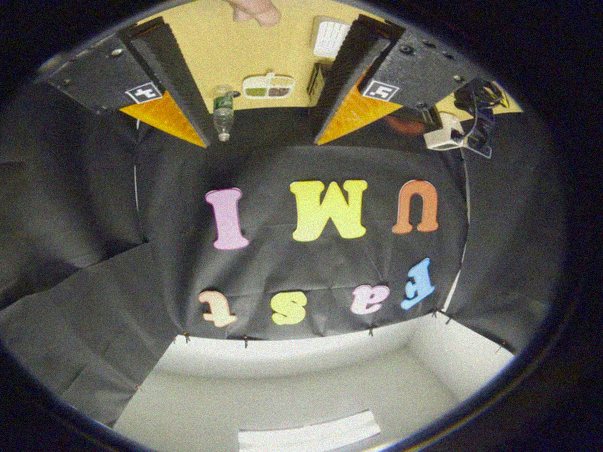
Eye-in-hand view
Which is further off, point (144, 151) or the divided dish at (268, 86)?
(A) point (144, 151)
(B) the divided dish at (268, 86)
(A) point (144, 151)
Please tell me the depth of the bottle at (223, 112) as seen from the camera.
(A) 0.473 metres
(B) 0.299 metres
(A) 0.473 metres
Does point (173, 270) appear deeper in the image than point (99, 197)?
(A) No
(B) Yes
(B) Yes
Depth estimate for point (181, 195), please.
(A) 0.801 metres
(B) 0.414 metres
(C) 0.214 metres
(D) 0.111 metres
(A) 0.801 metres
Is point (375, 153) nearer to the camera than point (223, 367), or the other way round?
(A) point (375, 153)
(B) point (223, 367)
(A) point (375, 153)
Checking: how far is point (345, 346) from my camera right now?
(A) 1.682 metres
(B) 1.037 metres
(A) 1.682 metres
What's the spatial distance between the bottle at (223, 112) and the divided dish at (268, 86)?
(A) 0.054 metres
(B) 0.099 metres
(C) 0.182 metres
(C) 0.182 metres
